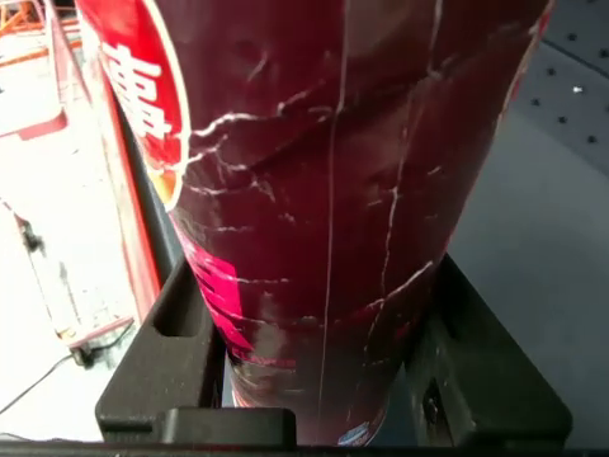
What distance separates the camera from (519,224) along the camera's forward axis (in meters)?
0.266

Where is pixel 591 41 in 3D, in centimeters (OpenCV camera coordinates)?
(18.8, -12.3, 28.8)

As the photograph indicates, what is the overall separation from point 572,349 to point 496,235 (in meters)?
0.073

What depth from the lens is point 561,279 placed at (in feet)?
0.788

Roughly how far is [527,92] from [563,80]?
2.8 cm

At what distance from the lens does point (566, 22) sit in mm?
299

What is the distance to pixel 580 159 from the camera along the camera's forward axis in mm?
310

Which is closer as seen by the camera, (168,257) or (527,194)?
(168,257)

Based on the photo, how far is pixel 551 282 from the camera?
0.785 ft

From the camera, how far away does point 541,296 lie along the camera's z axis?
23.3 cm

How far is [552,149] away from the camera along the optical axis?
316mm

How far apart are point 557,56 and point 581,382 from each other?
22.7 centimetres

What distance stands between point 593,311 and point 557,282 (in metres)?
0.021

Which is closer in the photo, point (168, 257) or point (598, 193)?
point (168, 257)

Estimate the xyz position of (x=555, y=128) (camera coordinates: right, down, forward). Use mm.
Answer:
(186, -74, 323)

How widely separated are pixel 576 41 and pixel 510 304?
0.638ft

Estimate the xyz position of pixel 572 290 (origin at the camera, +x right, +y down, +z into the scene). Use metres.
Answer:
(0.145, 0.033, 0.236)

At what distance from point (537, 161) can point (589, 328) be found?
0.426 ft

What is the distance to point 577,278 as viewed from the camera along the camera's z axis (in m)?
0.241

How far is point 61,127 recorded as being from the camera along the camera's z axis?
2.220 feet
